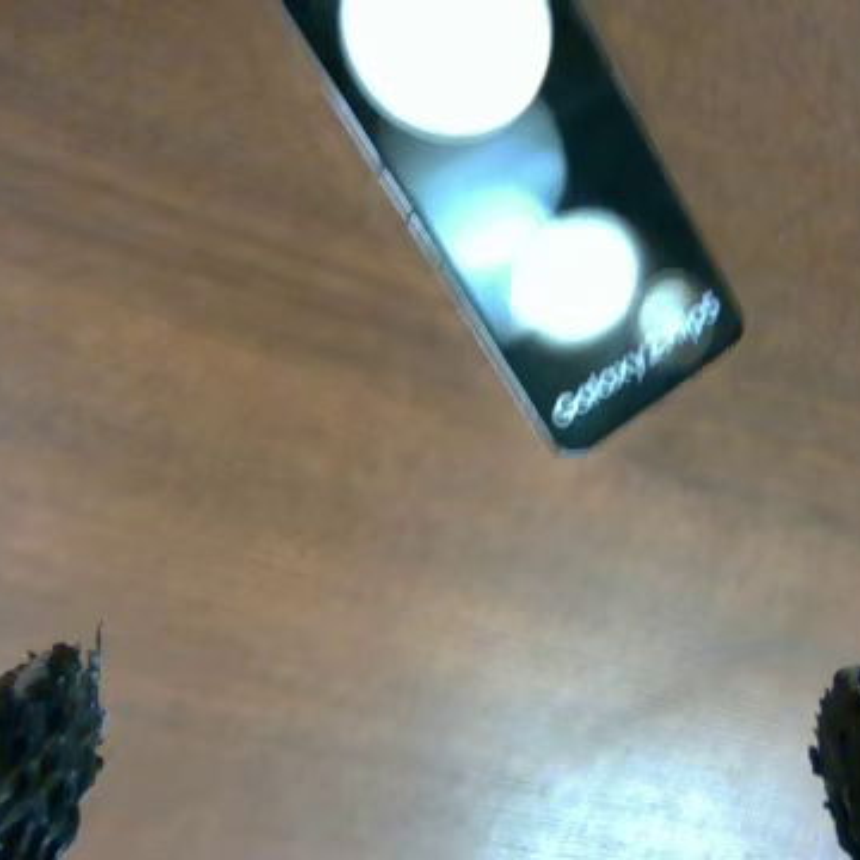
Query: Up or down in my own frame, to aim at the phone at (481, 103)? Tell me briefly.
Result: That's a move up.
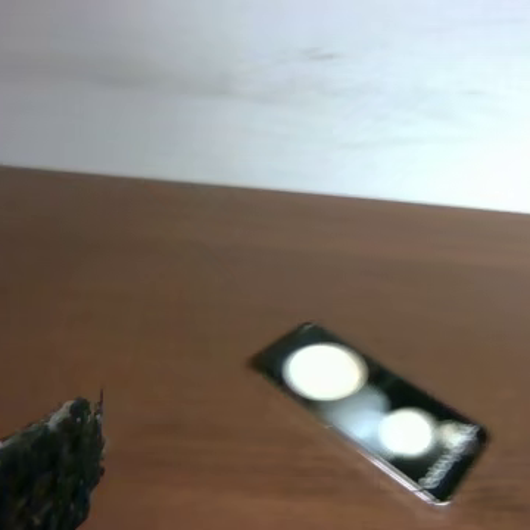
Query: Up or down in my own frame, to aim at the phone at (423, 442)? Tell me briefly.
Result: That's a move down.
